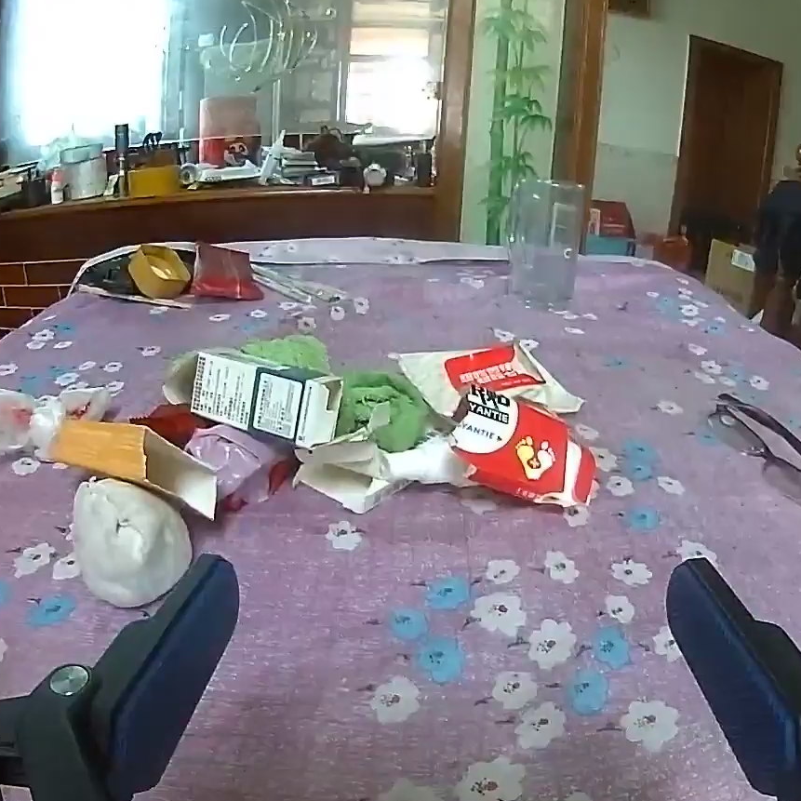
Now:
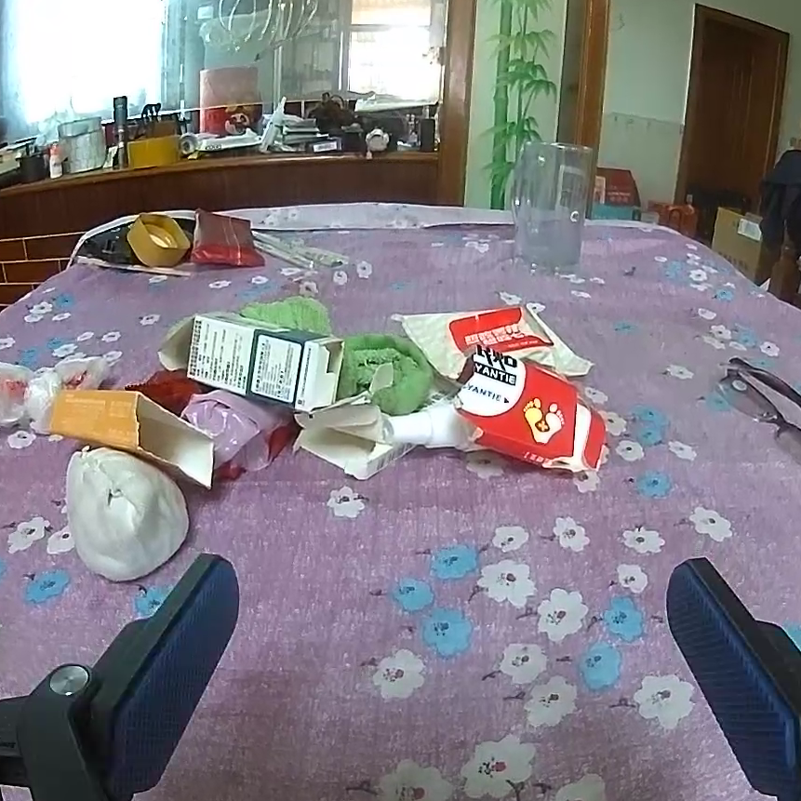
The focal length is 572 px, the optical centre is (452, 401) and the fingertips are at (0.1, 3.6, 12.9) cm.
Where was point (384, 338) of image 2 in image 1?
[381, 376]
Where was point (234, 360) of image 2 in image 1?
[237, 396]
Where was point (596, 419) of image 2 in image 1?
[586, 455]
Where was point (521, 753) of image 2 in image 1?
[512, 773]
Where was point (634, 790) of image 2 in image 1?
out of view
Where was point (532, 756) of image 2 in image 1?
[522, 776]
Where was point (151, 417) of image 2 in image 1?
[157, 450]
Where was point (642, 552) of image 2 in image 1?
[629, 583]
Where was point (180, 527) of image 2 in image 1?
[183, 556]
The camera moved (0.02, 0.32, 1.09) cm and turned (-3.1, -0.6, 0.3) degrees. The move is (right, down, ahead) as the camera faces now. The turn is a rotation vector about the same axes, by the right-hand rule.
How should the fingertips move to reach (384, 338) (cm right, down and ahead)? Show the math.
Same point in image 1: (381, 376)
Lens distortion: small
Corrected for the turn = (381, 376) rotated by (3.1, 0.6, -0.3) degrees = (387, 345)
Shift in y = 345 - 338 = 7 px, too small to triangulate
Depth by eye ≈ 34.8 cm
Right of the camera = (x - centre x) * depth / focal length = (384 - 452) * 34.8 / 572 = -4.1 cm
Down from the camera = (y - centre y) * depth / focal length = (338 - 401) * 34.8 / 572 = -3.8 cm
Offset = (right, down, depth) - fingertips = (-4.1, -3.8, 34.8) - (0.1, 3.6, 12.9) = (-4.2, -7.4, 21.9) cm
Between the fingers? no
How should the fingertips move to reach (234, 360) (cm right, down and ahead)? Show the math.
Same point in image 1: (237, 396)
Lens distortion: small
Corrected for the turn = (237, 396) rotated by (3.1, 0.6, -0.3) degrees = (243, 366)
Shift in x = 243 - 234 = 9 px, too small to triangulate
Depth by eye ≈ 27.7 cm
Right of the camera ≈ -11.1 cm
Down from the camera ≈ -2.1 cm
Offset = (right, down, depth) - fingertips = (-11.1, -2.1, 27.7) - (0.1, 3.6, 12.9) = (-11.2, -5.7, 14.8) cm
Between the fingers? no
